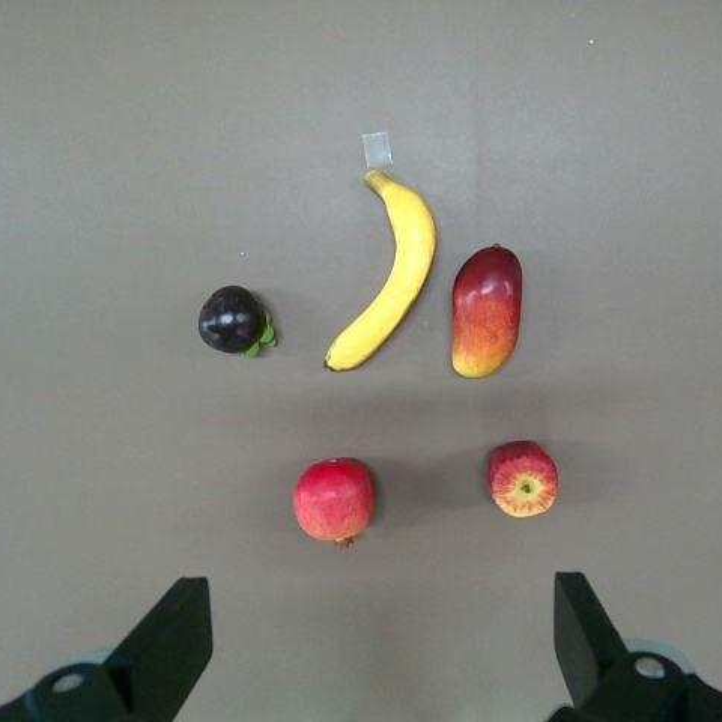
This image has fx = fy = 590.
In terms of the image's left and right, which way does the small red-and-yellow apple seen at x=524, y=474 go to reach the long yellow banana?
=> left
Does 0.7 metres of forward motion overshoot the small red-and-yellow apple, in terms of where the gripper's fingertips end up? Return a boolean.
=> True
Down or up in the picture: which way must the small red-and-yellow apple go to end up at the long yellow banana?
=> up
